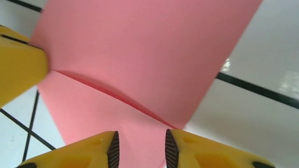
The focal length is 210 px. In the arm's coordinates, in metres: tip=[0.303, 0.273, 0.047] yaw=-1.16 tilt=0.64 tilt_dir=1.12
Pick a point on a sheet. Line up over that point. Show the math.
Sheet: at (148, 18)
Where the gripper would land: (167, 122)
Error right in the picture ≈ -0.009 m
Error up in the picture ≈ 0.060 m
Picture right, in the arm's axes = (cos(yaw), sin(yaw)) = (cos(-1.16), sin(-1.16)) = (0.399, -0.917)
Picture up, in the arm's axes = (-sin(yaw), cos(yaw)) = (0.917, 0.399)
Move = error right · picture right + error up · picture up = -0.009 · (0.399, -0.917) + 0.060 · (0.917, 0.399) = (0.051, 0.032) m
Goal = tip + move = (0.303, 0.273) + (0.051, 0.032) = (0.354, 0.305) m
Length of the move = √(0.051² + 0.032²) = 0.060 m
Lined up to begin with (within 0.02 m)? 0.060 ≥ 0.02, so no
